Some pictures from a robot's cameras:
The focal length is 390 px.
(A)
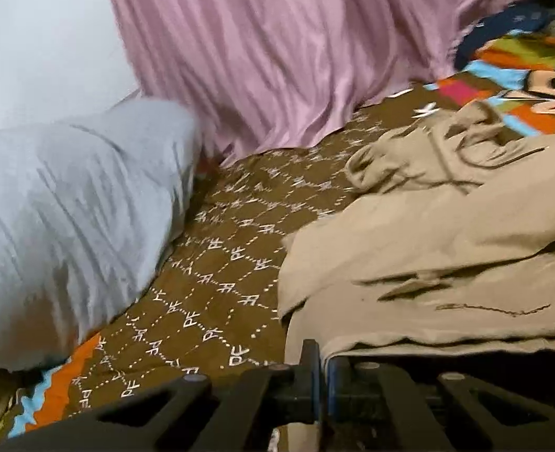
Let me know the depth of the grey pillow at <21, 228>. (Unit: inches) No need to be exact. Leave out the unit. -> 22
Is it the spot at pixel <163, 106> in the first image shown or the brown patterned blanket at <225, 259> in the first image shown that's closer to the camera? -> brown patterned blanket at <225, 259> in the first image shown
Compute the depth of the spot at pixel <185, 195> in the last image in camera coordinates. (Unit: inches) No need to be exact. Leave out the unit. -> 36
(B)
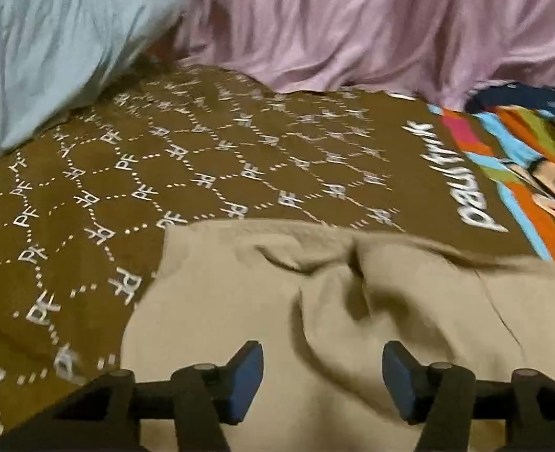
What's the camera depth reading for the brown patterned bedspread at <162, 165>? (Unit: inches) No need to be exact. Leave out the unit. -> 19
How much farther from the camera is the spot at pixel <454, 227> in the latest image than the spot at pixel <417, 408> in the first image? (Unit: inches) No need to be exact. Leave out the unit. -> 16
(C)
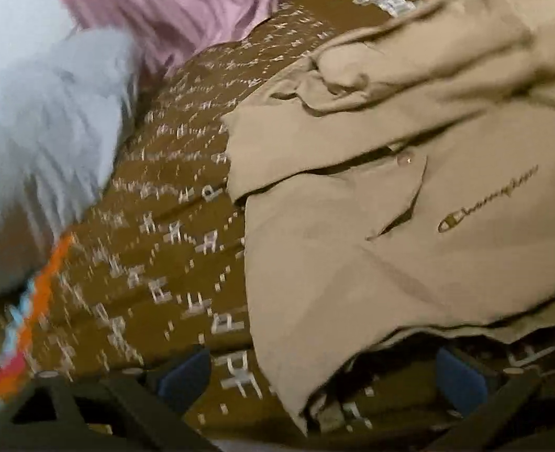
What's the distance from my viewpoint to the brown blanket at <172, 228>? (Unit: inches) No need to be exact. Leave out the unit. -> 18
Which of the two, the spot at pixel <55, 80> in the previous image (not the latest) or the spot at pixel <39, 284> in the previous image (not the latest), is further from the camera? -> spot at pixel <55, 80> in the previous image (not the latest)
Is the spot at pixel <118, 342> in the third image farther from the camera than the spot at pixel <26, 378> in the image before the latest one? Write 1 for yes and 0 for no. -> 1
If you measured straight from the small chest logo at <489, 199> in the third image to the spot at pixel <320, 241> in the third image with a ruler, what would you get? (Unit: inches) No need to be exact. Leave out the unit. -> 5
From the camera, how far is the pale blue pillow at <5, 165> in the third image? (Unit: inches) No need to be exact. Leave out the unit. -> 24
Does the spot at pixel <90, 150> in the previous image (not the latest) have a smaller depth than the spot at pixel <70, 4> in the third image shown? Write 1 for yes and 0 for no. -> 1
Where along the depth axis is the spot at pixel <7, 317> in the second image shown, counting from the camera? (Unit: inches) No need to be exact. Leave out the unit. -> 9
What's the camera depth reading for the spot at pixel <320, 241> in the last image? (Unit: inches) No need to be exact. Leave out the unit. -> 10
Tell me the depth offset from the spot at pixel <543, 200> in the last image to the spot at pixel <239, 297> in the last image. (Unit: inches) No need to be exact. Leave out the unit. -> 5
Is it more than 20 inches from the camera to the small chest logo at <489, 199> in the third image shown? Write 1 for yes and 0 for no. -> 0
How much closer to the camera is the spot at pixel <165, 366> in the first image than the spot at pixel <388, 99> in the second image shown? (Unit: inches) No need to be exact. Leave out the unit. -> 18
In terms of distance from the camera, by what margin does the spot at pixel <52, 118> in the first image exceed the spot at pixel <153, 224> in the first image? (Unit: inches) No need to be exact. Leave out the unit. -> 24
